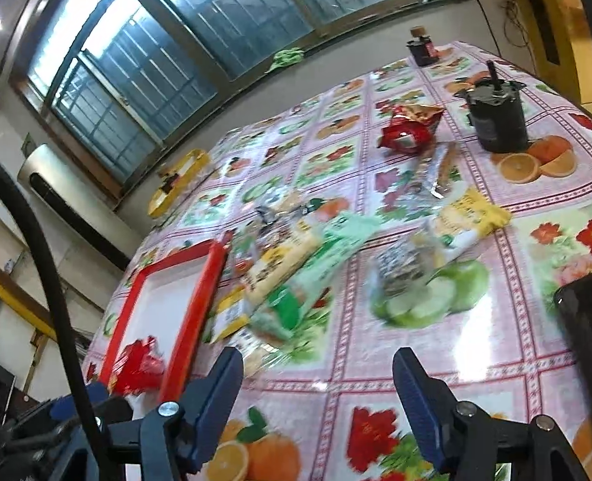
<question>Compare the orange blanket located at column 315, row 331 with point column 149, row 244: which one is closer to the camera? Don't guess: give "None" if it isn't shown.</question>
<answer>None</answer>
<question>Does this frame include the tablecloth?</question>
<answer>yes</answer>
